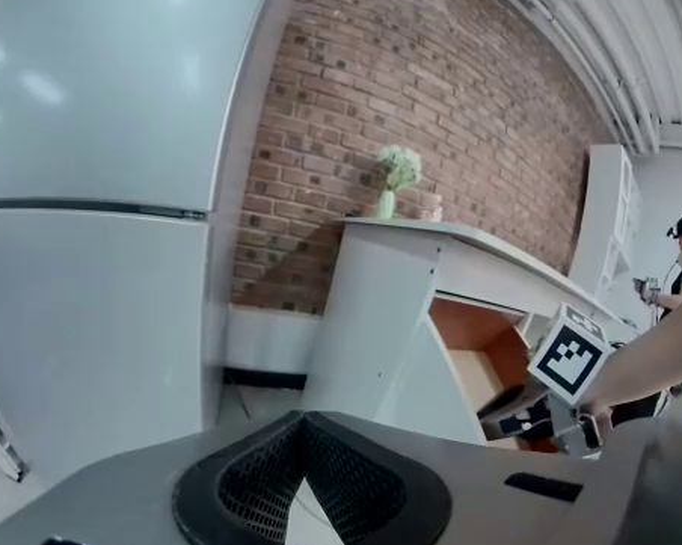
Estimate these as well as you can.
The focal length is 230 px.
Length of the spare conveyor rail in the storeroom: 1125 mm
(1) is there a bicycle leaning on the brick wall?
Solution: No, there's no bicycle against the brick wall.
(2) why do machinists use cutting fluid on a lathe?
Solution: It cools and lubricates the cut so the tool lasts longer and the finish is better.
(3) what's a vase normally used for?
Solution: holding flowers
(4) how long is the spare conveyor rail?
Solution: The spare conveyor rail is 1125 mm long.
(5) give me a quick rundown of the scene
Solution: It's an indoor space with a brick wall and a white cabinet that has flowers in a vase on top. A large pale appliance with two doors stands on the left, and an arm on the right is by the cabinet's open compartment. Part of a dark gripper shows along the bottom.
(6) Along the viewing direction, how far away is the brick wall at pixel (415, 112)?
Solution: about 82.7 centimeters
